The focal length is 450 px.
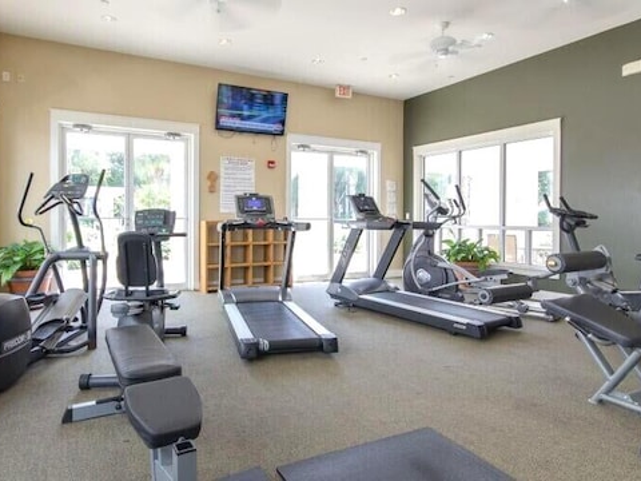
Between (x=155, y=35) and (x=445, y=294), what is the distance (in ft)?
16.0

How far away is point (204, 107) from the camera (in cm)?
667

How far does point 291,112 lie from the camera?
7.42 m

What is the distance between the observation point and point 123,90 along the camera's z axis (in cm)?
606

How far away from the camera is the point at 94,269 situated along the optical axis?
3.53m

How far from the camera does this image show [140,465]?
6.39 feet

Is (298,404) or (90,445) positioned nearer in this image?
(90,445)

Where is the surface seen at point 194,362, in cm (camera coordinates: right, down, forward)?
(-97, 94, 335)

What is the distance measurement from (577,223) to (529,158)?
6.75ft

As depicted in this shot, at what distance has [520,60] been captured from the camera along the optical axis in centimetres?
664

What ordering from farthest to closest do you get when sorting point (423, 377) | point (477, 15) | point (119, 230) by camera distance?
point (119, 230) > point (477, 15) > point (423, 377)

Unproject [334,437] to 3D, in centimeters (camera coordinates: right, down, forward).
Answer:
(7, 101, 231)

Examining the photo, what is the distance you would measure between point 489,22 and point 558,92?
1.59 metres

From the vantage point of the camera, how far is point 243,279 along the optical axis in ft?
22.8

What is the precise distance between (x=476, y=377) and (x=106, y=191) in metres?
5.27

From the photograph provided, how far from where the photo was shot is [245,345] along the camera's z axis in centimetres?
340

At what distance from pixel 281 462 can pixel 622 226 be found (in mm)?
5269

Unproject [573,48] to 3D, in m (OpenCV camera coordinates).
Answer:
(3.22, -2.46, 6.04)

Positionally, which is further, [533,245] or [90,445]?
[533,245]

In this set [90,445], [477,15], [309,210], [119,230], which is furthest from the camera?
[309,210]

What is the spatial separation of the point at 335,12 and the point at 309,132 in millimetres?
2675

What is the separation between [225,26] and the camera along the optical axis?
4.84 meters
